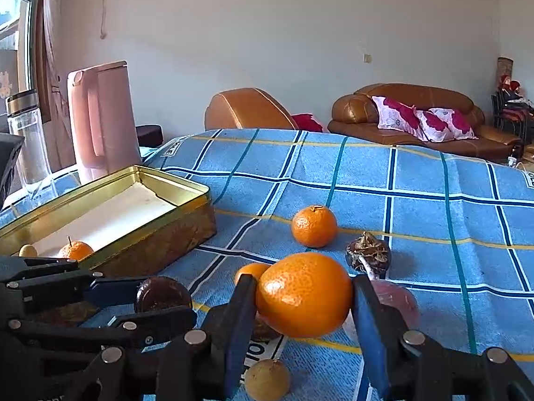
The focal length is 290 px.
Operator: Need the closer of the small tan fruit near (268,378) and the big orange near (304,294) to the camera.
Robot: the big orange
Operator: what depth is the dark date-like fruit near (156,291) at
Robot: about 15.8 centimeters
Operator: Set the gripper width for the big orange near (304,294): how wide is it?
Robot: about 3.7 centimeters
